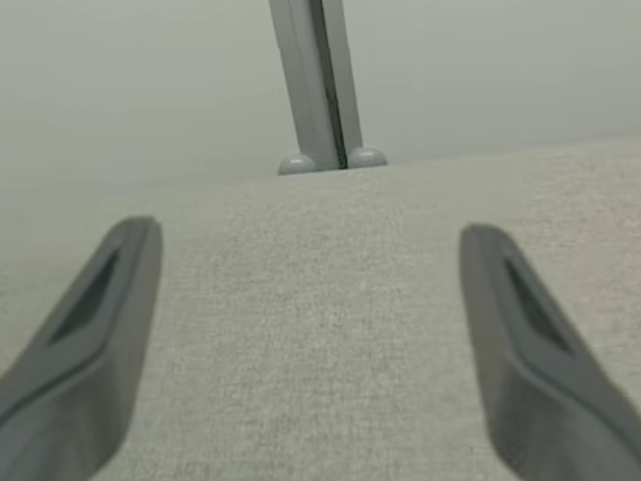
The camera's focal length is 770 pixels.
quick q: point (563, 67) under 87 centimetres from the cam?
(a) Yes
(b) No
(a) Yes

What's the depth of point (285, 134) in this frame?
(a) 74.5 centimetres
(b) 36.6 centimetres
(a) 74.5 centimetres

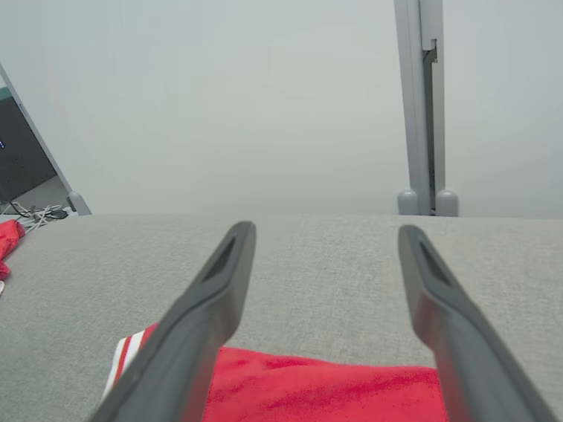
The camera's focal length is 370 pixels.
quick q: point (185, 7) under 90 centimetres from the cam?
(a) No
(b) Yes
(b) Yes

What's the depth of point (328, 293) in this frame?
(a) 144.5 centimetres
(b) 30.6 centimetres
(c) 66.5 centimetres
(b) 30.6 centimetres

